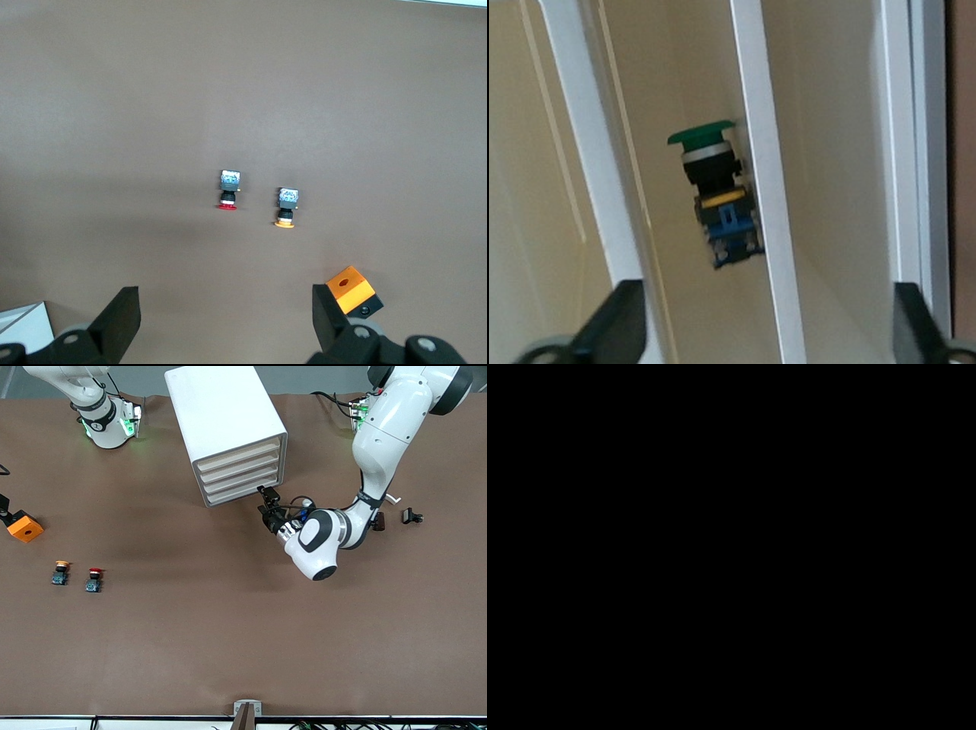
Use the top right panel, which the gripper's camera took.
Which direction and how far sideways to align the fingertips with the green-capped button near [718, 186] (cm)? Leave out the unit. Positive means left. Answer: 3.5
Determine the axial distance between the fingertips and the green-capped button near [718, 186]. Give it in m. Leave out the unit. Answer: 0.122
